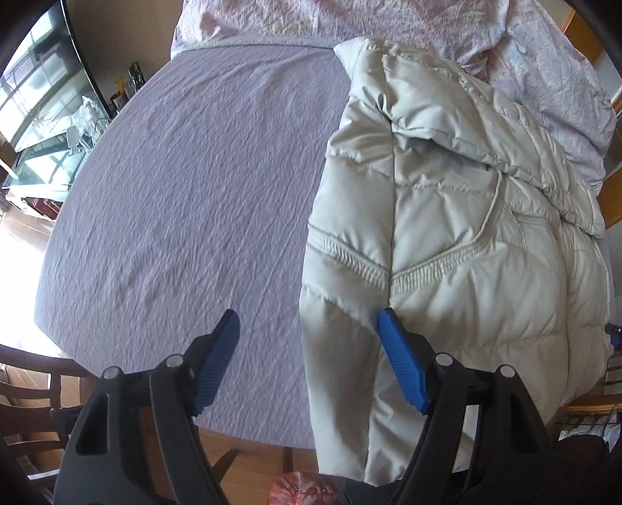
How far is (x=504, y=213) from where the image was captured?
0.136m

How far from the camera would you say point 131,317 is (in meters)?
0.134

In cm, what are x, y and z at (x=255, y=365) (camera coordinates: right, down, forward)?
(-3.4, 7.1, 13.6)

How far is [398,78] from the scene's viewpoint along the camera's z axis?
0.154 m

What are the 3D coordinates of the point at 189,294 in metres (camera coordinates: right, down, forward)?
(-0.081, 0.028, 0.146)

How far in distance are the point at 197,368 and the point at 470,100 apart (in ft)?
0.923

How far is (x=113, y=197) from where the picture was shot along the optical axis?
16.2 centimetres

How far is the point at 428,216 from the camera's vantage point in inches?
5.30

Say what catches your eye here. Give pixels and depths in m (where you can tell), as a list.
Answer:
- wooden chair [27,392]
- puffy cream jacket [467,241]: 0.127 m
- bed [194,175]: 0.175 m
- crumpled pink quilt [544,66]

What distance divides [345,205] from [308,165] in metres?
0.068

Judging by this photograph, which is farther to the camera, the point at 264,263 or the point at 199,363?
the point at 264,263

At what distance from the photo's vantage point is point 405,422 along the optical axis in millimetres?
92

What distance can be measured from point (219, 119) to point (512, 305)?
29.2cm

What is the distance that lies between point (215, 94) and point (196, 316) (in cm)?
23.6

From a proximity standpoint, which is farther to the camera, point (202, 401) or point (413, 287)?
point (413, 287)

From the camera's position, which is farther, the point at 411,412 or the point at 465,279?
the point at 465,279

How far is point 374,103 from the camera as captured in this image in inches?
6.45

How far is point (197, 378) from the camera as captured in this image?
66 mm
